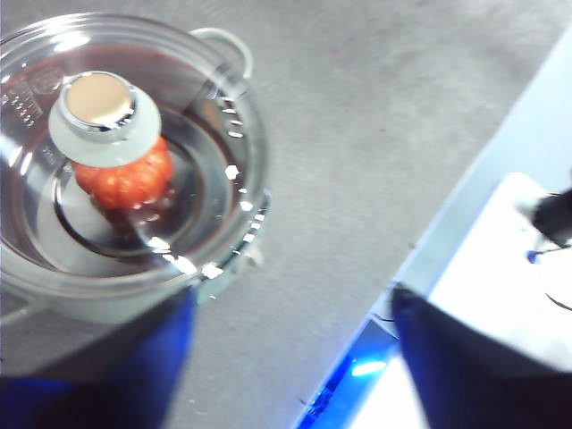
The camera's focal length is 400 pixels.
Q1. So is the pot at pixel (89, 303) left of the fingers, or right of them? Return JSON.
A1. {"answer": "left"}

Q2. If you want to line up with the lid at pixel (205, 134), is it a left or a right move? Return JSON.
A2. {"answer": "left"}

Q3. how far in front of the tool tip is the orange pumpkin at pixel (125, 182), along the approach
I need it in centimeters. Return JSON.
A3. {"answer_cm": 22.2}

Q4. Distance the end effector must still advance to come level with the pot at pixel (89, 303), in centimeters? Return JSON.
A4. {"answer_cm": 13.2}

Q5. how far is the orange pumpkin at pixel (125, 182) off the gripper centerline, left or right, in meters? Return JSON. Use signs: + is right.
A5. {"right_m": -0.143}

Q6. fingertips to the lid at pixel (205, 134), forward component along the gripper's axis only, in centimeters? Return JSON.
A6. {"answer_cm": 31.6}

